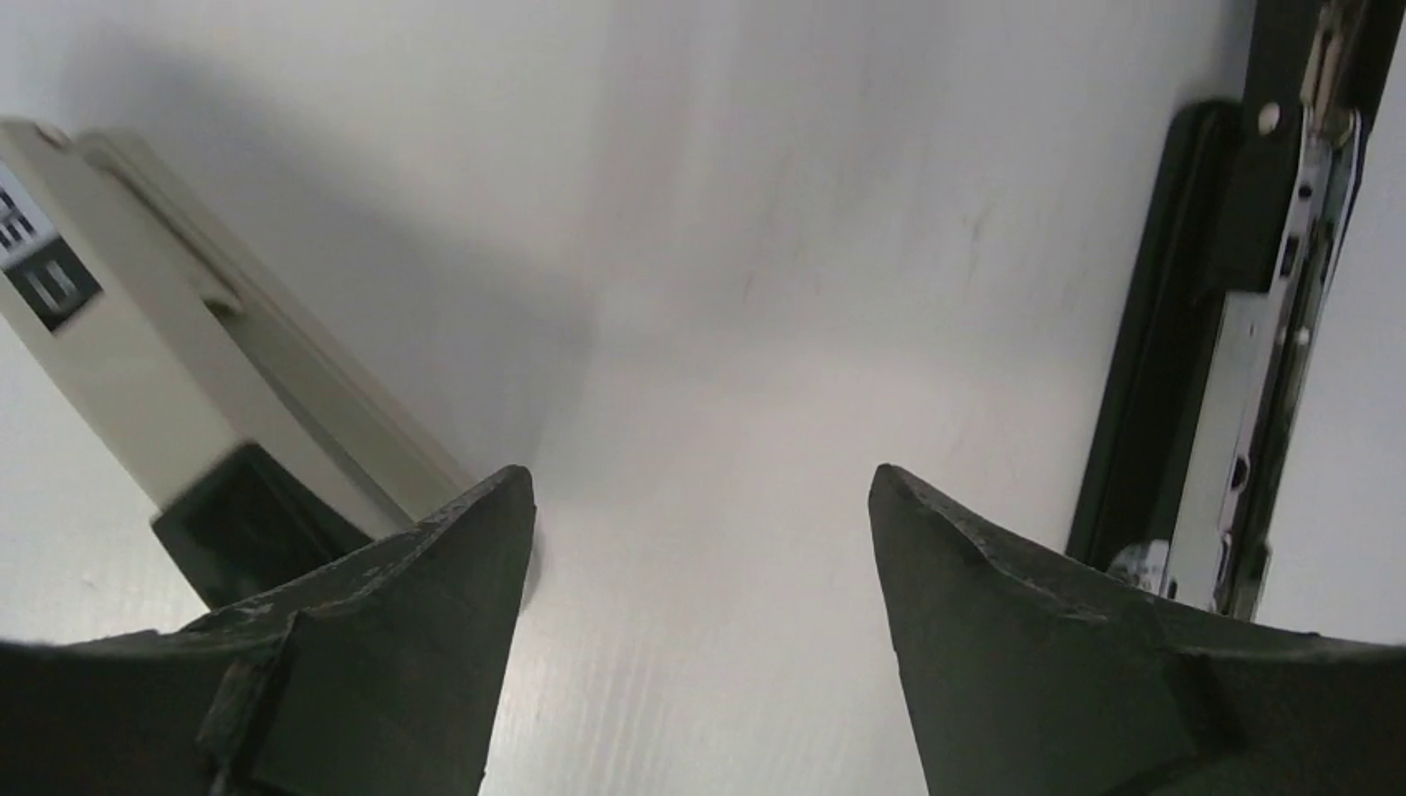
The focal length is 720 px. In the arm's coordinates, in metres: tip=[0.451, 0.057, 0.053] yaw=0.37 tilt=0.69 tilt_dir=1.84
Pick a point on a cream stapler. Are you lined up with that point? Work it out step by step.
Cream stapler: at (166, 415)
Where the gripper would land if lowered straight down: (686, 426)
Offset right in the picture ~ -0.100 m
Offset up in the picture ~ 0.018 m
Picture right, in the arm's axes = (cos(yaw), sin(yaw)) = (cos(0.37), sin(0.37)) = (0.932, 0.362)
Picture up, in the arm's axes = (-sin(yaw), cos(yaw)) = (-0.362, 0.932)
Move = offset right * picture right + offset up * picture up = -0.100 * (0.932, 0.362) + 0.018 * (-0.362, 0.932) = (-0.100, -0.019) m
New position = tip + move = (0.451, 0.057) + (-0.100, -0.019) = (0.351, 0.038) m
Distance to move = sqrt((-0.100)**2 + (-0.019)**2) = 0.102 m
Lined up (within 0.02 m)? 0.102 >= 0.02, so no
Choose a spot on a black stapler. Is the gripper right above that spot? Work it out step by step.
Black stapler: at (1227, 365)
Where the gripper would land if lowered straight down: (686, 426)
Offset right in the picture ~ 0.142 m
Offset up in the picture ~ 0.017 m
Picture right, in the arm's axes = (cos(yaw), sin(yaw)) = (cos(0.37), sin(0.37)) = (0.932, 0.362)
Picture up, in the arm's axes = (-sin(yaw), cos(yaw)) = (-0.362, 0.932)
Move = offset right * picture right + offset up * picture up = 0.142 * (0.932, 0.362) + 0.017 * (-0.362, 0.932) = (0.126, 0.067) m
New position = tip + move = (0.451, 0.057) + (0.126, 0.067) = (0.577, 0.124) m
Distance to move = sqrt(0.126**2 + 0.067**2) = 0.143 m
Lined up (within 0.02 m)? 0.143 >= 0.02, so no
